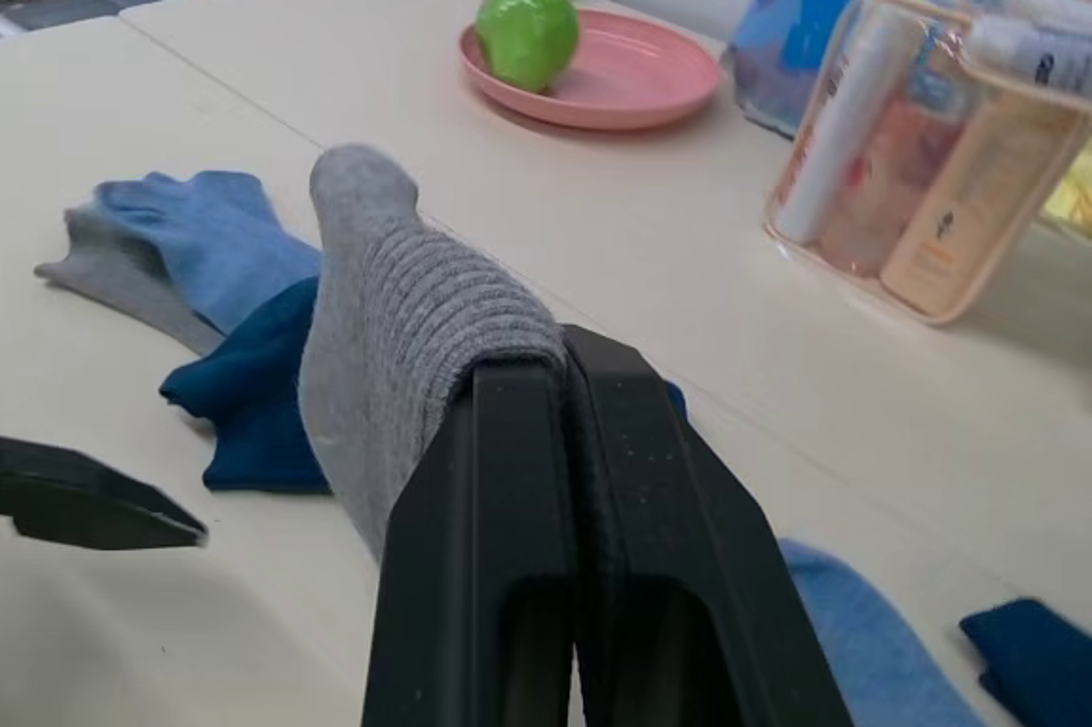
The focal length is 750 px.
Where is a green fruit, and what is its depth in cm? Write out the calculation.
Pixel: (528, 27)
Edge pixels: (479, 9), (572, 55)
Apparent size = √((572 - 479)² + (55 - 9)²) = 104 px
Physical size ≈ 7.4 cm
Depth = focal length · physical size / apparent size = 750 · 7.4 / 104 = 53.4 cm
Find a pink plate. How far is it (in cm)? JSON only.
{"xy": [608, 78], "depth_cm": 57.2}
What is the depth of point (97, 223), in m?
0.352
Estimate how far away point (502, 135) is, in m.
0.488
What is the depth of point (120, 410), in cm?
28.7
